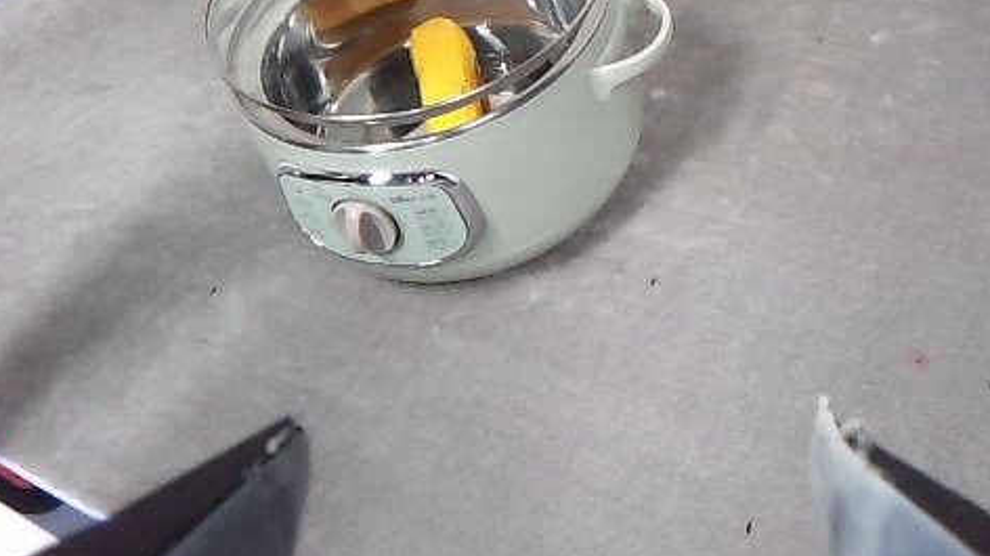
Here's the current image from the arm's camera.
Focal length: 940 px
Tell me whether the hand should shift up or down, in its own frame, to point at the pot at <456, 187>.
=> Down
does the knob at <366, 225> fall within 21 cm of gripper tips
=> No
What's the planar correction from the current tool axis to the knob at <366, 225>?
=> 11.5 cm left, then 9.7 cm down
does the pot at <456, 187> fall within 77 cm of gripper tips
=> Yes
